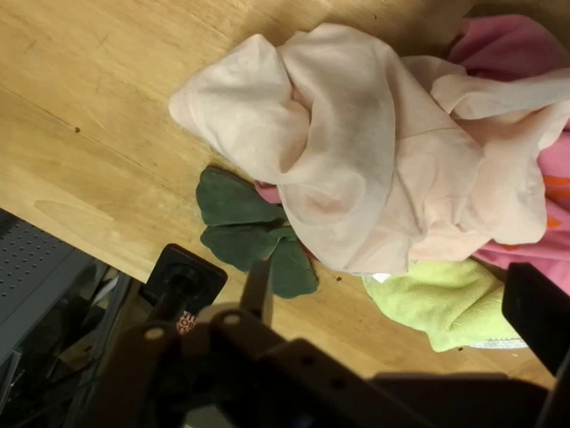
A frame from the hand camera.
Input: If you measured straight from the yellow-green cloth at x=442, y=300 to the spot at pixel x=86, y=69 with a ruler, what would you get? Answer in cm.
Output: ~36.3 centimeters
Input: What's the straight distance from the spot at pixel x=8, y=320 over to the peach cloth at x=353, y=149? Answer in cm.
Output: Somewhere around 108.3 centimeters.
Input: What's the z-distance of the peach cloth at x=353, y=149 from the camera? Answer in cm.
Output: It's about 23.7 centimeters away.
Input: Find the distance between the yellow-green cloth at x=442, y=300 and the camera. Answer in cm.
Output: The depth is 36.3 centimeters.
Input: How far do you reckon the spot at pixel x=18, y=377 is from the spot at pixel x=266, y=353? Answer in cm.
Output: Roughly 132.3 centimeters in a straight line.
